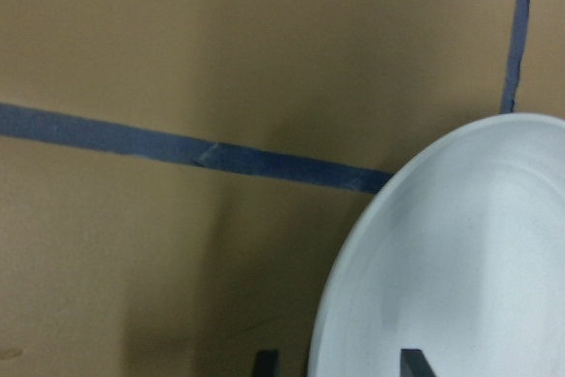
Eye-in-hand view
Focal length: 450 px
Relative to the jaws, the side-to-side position of the plate located at <475, 262> is 67 millimeters to the right.
Projected onto the approach axis, the distance from the fingertips to the plate located at <475, 262> comes to 55 millimeters.
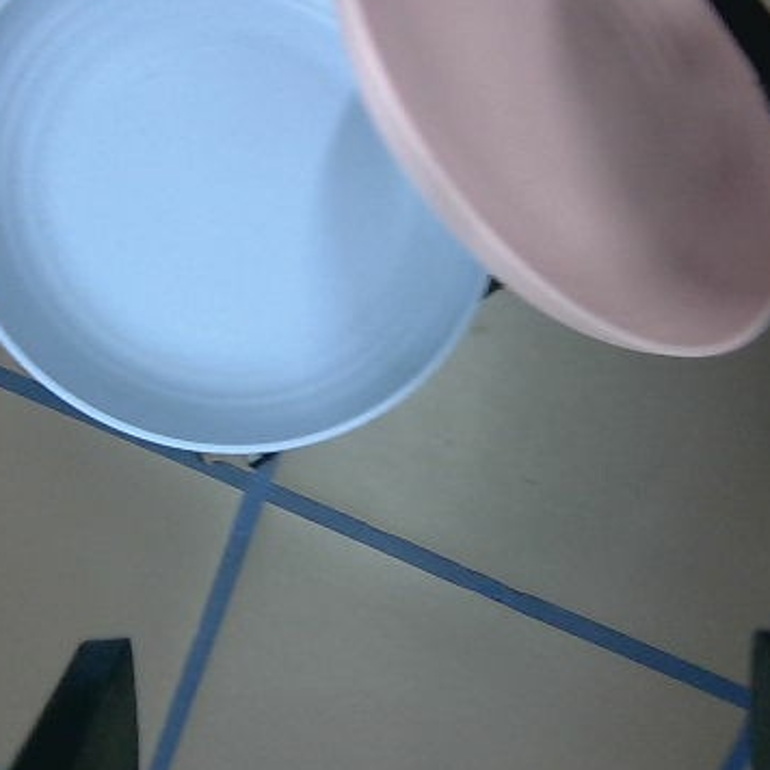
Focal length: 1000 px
Relative to the jaws, the side-to-side position of the plate located at <187, 232> is 80 millimeters to the left.
Projected onto the approach axis, the distance from the fingertips to the plate located at <187, 232> comes to 234 millimeters.
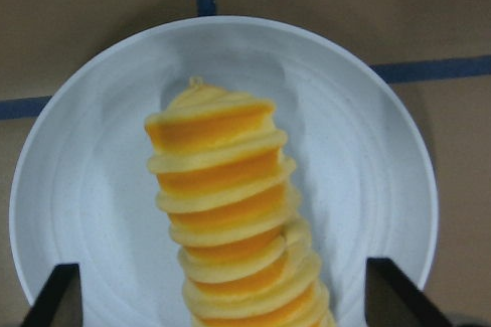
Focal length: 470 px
Relative to the jaws, the side-to-side position of the plate located at <84, 192> is 64 millimeters to the left.
Projected onto the approach axis, the distance from the fingertips to the plate located at <84, 192> comes to 81 millimeters.
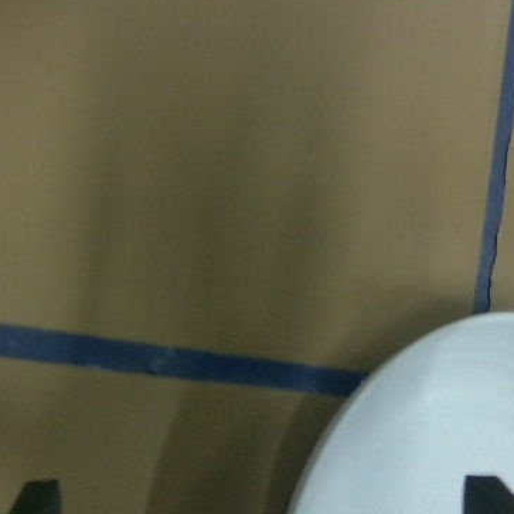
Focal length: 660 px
Relative to the jaws, the side-to-side position of the plate located at <509, 395> is 110 millimeters to the right.
Projected onto the approach axis, the distance from the fingertips to the plate located at <509, 395> comes to 107 millimeters.
